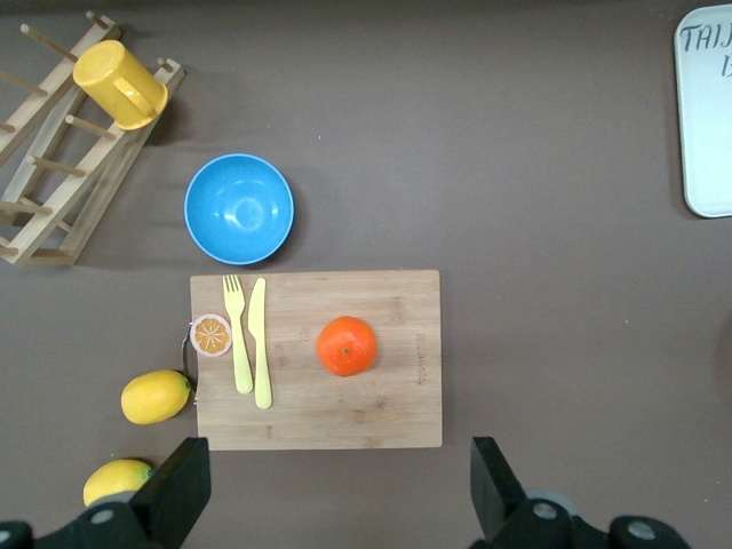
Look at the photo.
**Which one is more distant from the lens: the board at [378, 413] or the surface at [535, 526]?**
the board at [378, 413]

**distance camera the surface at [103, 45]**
around 48.2 centimeters

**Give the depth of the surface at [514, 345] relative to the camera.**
around 59.3 centimeters

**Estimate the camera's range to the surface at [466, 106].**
around 58.0 centimeters

